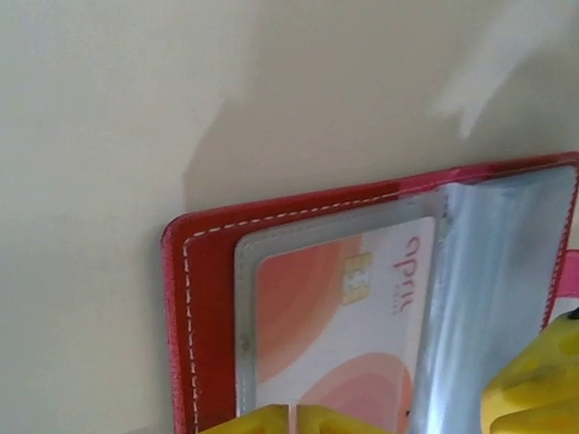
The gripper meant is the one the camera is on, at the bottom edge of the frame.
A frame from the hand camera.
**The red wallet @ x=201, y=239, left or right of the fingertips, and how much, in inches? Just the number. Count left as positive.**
0.6

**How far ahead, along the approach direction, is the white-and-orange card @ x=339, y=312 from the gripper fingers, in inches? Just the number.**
0.9

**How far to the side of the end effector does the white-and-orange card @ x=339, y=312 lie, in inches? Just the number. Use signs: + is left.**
-0.4

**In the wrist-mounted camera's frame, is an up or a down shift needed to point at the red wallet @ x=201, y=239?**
up

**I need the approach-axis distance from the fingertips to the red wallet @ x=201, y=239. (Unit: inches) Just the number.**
0.3

